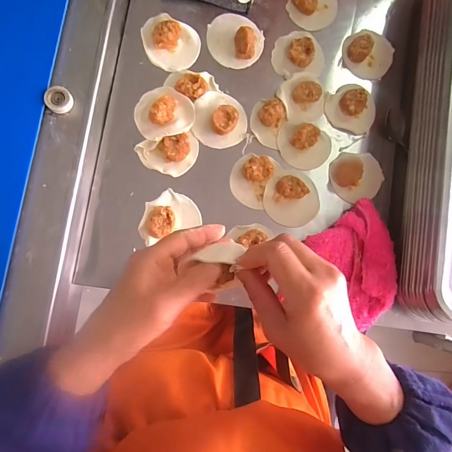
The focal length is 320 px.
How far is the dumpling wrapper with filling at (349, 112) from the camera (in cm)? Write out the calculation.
Edge pixels: (353, 84), (354, 135)
Actual span ≈ 8.0 cm
Span in the image = √((354 − 353)² + (135 − 84)²) = 51 px
Depth = focal length × actual span / span in the image = 320 × 8.0 / 51 = 50.2 cm
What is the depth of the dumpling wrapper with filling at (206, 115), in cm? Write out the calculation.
Edge pixels: (219, 91), (219, 149)
Actual span ≈ 8.3 cm
Span in the image = 149 − 91 = 58 px
Depth = focal length × actual span / span in the image = 320 × 8.3 / 58 = 45.8 cm
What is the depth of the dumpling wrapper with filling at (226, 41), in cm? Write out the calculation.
Edge pixels: (206, 39), (264, 39)
Actual span ≈ 8.7 cm
Span in the image = 264 − 206 = 58 px
Depth = focal length × actual span / span in the image = 320 × 8.7 / 58 = 48.0 cm
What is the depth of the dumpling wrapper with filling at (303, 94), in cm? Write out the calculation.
Edge pixels: (300, 72), (300, 123)
Actual span ≈ 7.7 cm
Span in the image = 123 − 72 = 51 px
Depth = focal length × actual span / span in the image = 320 × 7.7 / 51 = 48.3 cm
